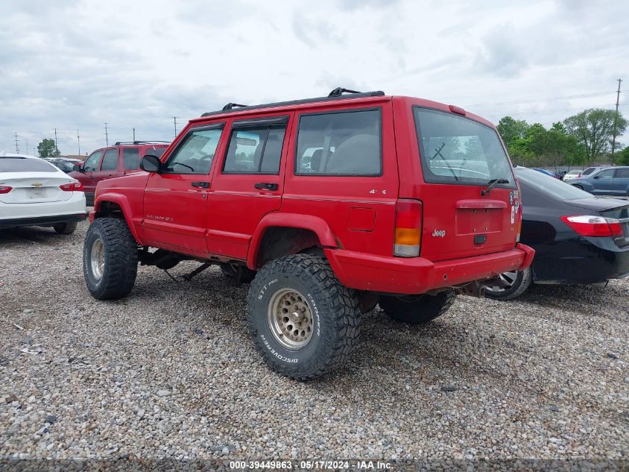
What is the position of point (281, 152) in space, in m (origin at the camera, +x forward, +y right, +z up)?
(3.54, -0.25, 0.62)

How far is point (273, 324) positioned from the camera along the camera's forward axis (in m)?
3.50

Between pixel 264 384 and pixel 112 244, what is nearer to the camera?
pixel 264 384

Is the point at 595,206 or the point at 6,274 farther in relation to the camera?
the point at 6,274

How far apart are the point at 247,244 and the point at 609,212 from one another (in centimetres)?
365

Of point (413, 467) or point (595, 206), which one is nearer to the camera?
point (413, 467)

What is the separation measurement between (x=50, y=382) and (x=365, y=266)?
2253 mm

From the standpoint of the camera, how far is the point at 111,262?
4.72 meters

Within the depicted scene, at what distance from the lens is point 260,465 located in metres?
2.46

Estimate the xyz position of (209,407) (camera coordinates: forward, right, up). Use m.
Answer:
(2.98, -0.65, -1.07)

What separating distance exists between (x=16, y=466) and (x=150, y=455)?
642mm

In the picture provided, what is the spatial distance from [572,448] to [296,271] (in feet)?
6.23

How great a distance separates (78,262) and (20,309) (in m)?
2.24

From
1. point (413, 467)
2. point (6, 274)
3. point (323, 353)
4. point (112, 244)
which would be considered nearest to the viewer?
point (413, 467)

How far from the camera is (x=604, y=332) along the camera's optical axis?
4.40m

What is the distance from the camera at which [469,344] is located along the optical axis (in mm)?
4038

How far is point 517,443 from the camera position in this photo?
2679 mm

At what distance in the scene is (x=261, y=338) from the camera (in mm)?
3502

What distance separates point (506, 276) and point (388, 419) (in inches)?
114

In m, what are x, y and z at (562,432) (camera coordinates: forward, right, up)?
(2.79, 1.45, -1.15)

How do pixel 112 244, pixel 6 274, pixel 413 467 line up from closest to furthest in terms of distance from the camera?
pixel 413 467 < pixel 112 244 < pixel 6 274

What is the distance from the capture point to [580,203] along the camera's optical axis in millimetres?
4970

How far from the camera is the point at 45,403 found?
2.96 metres
